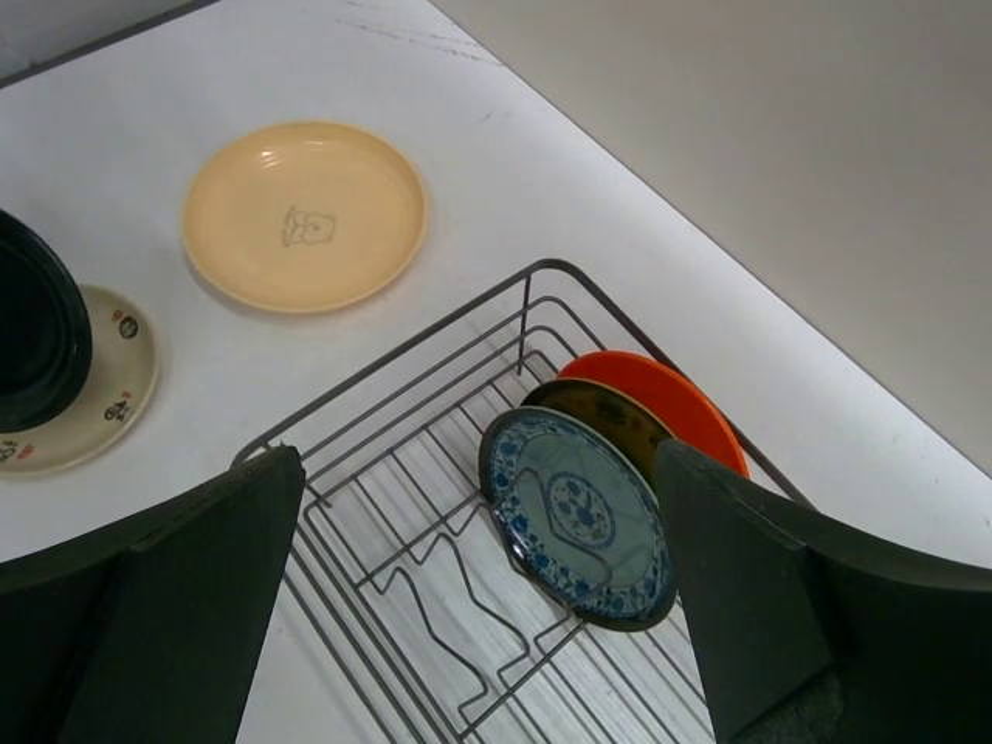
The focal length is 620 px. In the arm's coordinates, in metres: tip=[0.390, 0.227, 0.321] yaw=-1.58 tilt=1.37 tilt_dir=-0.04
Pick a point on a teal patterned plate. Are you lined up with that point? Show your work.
Teal patterned plate: at (582, 512)
Going straight down, the gripper lands at: (438, 614)
Offset right in the picture ≈ 0.083 m
Offset up in the picture ≈ 0.050 m
Picture right, in the arm's axes = (cos(yaw), sin(yaw)) = (cos(-1.58), sin(-1.58)) = (-0.009, -1.000)
Picture up, in the arm's axes = (-sin(yaw), cos(yaw)) = (1.000, -0.009)
Move = offset right × picture right + offset up × picture up = 0.083 × (-0.009, -1.000) + 0.050 × (1.000, -0.009) = (0.049, -0.083) m
Goal = tip + move = (0.390, 0.227) + (0.049, -0.083) = (0.439, 0.144) m
Length of the move = √(0.049² + (-0.083)²) = 0.096 m
Lined up (within 0.02 m)? 0.096 ≥ 0.02, so no
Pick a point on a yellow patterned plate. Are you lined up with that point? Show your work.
Yellow patterned plate: at (608, 409)
Going straight down, the gripper lands at: (438, 614)
Offset right in the picture ≈ 0.091 m
Offset up in the picture ≈ 0.099 m
Picture right, in the arm's axes = (cos(yaw), sin(yaw)) = (cos(-1.58), sin(-1.58)) = (-0.009, -1.000)
Picture up, in the arm's axes = (-sin(yaw), cos(yaw)) = (1.000, -0.009)
Move = offset right × picture right + offset up × picture up = 0.091 × (-0.009, -1.000) + 0.099 × (1.000, -0.009) = (0.098, -0.092) m
Goal = tip + move = (0.390, 0.227) + (0.098, -0.092) = (0.488, 0.135) m
Length of the move = √(0.098² + (-0.092)²) = 0.134 m
Lined up (within 0.02 m)? 0.134 ≥ 0.02, so no
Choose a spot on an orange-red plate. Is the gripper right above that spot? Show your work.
Orange-red plate: at (667, 396)
Going straight down, the gripper lands at: (438, 614)
Offset right in the picture ≈ 0.119 m
Offset up in the picture ≈ 0.098 m
Picture right, in the arm's axes = (cos(yaw), sin(yaw)) = (cos(-1.58), sin(-1.58)) = (-0.009, -1.000)
Picture up, in the arm's axes = (-sin(yaw), cos(yaw)) = (1.000, -0.009)
Move = offset right × picture right + offset up × picture up = 0.119 × (-0.009, -1.000) + 0.098 × (1.000, -0.009) = (0.097, -0.120) m
Goal = tip + move = (0.390, 0.227) + (0.097, -0.120) = (0.487, 0.107) m
Length of the move = √(0.097² + (-0.120)²) = 0.154 m
Lined up (within 0.02 m)? 0.154 ≥ 0.02, so no
